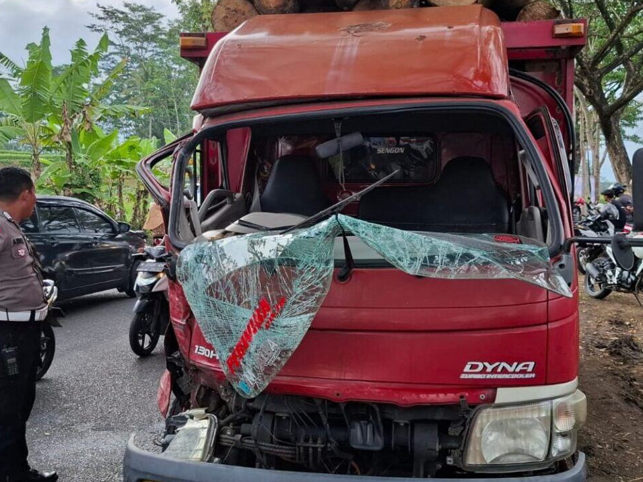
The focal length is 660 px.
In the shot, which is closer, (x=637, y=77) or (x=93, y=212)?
(x=93, y=212)

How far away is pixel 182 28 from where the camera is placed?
35695 millimetres

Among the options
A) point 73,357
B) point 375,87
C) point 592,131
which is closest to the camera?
point 375,87

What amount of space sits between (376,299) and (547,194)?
2.90 feet

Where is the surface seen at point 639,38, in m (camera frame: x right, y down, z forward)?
(8.21, -5.21, 16.63)

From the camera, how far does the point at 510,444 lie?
2460mm

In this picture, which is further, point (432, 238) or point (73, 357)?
point (73, 357)

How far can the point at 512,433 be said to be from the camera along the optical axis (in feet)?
8.08

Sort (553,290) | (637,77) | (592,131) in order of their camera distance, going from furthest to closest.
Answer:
(592,131) → (637,77) → (553,290)

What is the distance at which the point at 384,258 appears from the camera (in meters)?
2.57

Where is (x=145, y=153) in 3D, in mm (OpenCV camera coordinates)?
(-4217, -2113, 15745)

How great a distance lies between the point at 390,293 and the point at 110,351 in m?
4.98

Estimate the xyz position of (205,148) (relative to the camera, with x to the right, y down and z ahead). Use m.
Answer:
(-0.73, -0.58, 4.12)

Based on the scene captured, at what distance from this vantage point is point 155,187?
11.5 feet

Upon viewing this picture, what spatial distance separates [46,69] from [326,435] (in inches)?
448

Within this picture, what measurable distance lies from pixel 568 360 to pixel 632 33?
16960 millimetres

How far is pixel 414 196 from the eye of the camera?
136 inches

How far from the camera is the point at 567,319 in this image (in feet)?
8.33

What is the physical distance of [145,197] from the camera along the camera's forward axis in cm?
1685

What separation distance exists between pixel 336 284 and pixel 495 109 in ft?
3.35

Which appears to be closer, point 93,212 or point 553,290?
point 553,290

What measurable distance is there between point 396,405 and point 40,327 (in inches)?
85.7

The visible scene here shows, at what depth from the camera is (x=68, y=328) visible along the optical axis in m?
8.01
